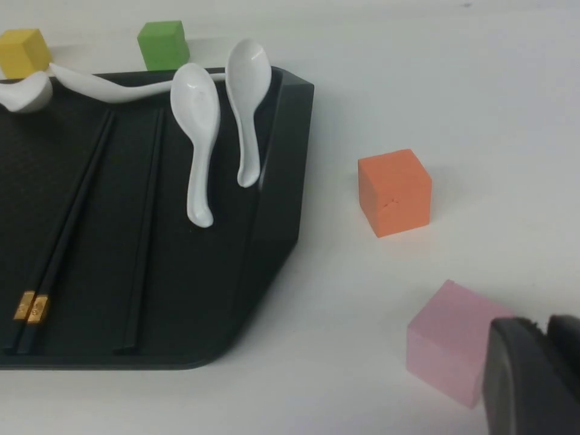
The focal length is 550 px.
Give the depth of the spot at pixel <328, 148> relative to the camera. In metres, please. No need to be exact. 0.39 m
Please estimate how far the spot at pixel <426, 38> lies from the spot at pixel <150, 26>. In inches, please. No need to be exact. 10 in
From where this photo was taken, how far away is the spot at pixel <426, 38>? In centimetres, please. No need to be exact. 50 cm
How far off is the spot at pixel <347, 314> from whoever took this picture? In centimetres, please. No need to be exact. 28 cm
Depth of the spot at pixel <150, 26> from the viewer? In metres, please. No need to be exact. 0.51 m
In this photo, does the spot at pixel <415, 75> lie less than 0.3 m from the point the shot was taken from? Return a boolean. False
